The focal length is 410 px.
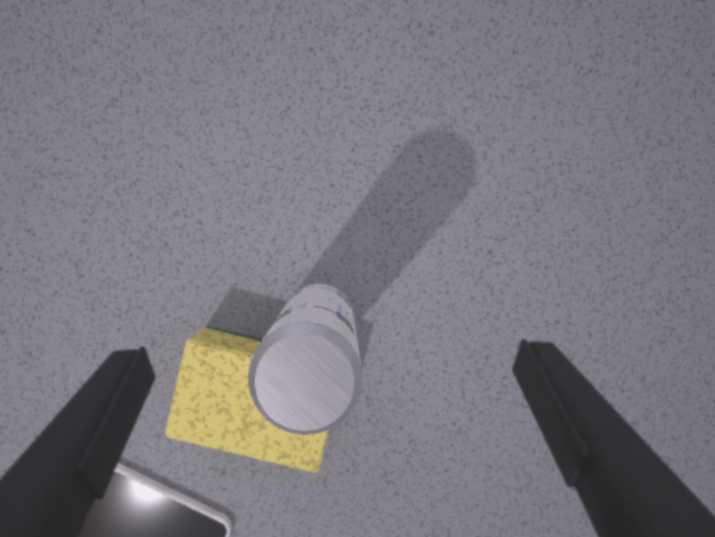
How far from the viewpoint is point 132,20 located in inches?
11.41

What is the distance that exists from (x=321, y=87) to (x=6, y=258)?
0.902ft

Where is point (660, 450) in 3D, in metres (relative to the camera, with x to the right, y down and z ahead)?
(0.240, 0.144, 0.345)

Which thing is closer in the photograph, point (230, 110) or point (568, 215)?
point (230, 110)

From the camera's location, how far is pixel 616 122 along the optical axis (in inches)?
12.41

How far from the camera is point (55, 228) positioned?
0.303 metres

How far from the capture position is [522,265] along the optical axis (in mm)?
323

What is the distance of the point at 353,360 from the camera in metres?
0.189

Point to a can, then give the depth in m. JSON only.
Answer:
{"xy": [309, 364], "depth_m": 0.186}

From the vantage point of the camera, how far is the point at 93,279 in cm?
30.8

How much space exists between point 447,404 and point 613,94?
26.8cm

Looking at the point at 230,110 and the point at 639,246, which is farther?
the point at 639,246

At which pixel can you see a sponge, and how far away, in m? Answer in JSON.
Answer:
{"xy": [228, 406], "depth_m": 0.282}

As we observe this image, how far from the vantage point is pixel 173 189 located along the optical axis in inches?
11.98

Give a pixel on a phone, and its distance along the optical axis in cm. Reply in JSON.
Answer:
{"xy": [153, 529], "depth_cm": 32.3}

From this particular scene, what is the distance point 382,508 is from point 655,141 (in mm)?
355

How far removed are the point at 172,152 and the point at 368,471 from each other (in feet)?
0.960

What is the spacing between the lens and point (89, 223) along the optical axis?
30.4 centimetres

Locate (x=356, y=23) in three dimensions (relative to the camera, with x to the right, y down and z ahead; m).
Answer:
(-0.002, -0.182, 0.298)
